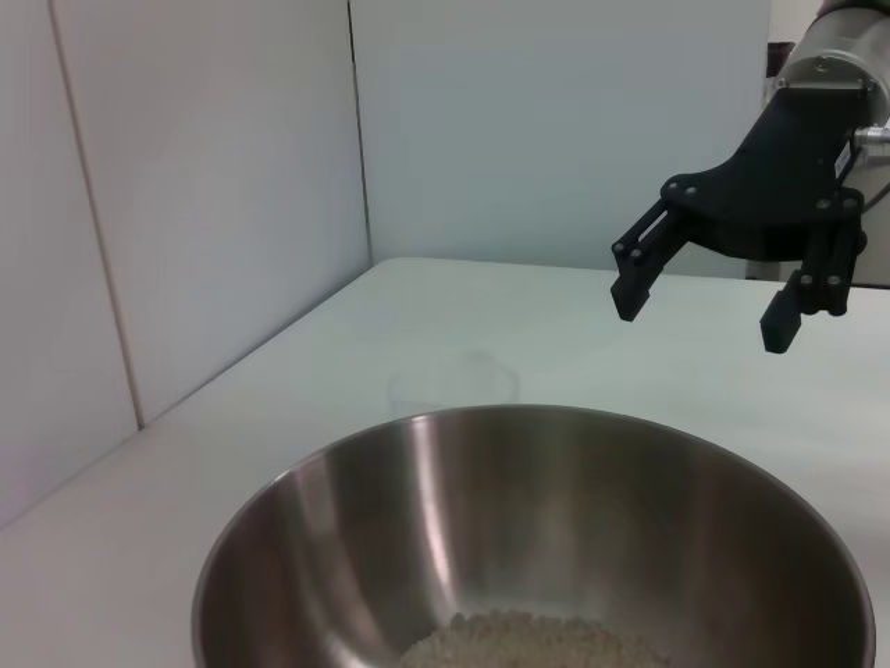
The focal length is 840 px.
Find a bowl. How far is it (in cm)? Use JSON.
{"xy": [417, 515], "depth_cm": 39.0}
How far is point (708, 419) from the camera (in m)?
0.562
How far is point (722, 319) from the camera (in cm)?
72.1
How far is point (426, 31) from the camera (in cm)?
82.1
